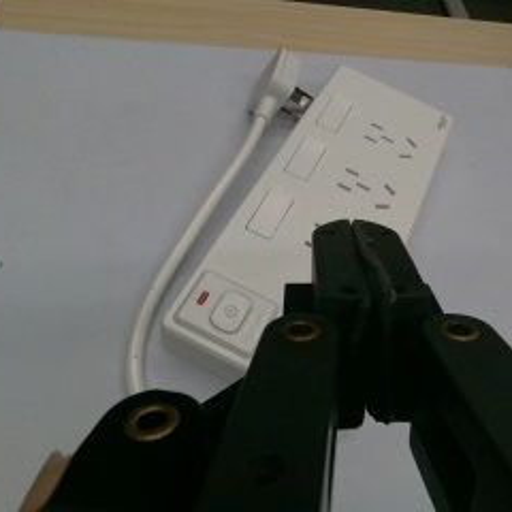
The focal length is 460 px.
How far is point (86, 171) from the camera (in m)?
0.25
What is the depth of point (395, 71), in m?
0.35
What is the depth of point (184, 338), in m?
0.20
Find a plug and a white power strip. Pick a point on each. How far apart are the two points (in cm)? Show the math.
Plug: pixel (278, 94), depth ~ 27.8 cm
White power strip: pixel (353, 165), depth ~ 26.4 cm
Offset across the image ~ 6.3 cm
Depth offset = 27.8 - 26.4 = 1.4 cm
Distance = sqrt(offset across the image**2 + depth offset**2) = sqrt(6.3**2 + 1.4**2) = 6.5 cm
